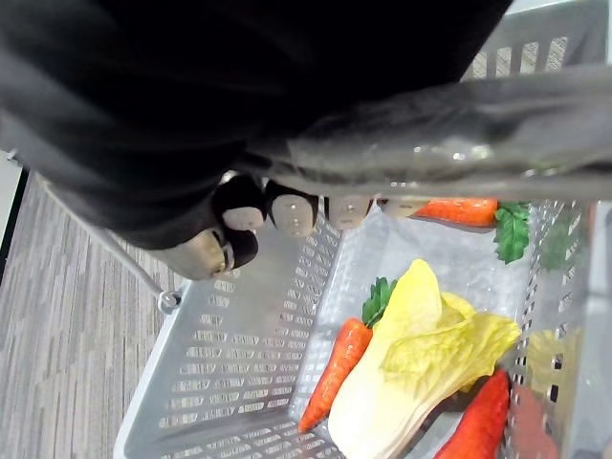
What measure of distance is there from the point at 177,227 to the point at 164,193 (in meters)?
0.017

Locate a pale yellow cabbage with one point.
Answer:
(421, 355)

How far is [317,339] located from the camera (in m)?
0.364

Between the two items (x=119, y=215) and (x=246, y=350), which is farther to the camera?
(x=246, y=350)

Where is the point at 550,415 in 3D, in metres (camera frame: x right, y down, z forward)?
(0.121, 0.084, 0.136)

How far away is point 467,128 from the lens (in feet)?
0.170

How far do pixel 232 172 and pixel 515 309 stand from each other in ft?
0.951

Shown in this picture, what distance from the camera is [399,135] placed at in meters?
0.057

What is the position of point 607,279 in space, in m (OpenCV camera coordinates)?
(0.126, 0.016, 0.115)

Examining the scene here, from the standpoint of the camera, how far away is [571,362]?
0.418 feet

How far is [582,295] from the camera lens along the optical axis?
0.398 ft

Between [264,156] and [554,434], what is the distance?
0.178m

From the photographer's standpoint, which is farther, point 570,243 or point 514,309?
point 514,309

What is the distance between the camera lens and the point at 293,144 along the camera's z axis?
2.68 inches

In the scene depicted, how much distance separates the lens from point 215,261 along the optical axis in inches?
4.06

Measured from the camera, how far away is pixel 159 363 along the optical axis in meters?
0.211

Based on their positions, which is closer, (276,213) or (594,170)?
(594,170)
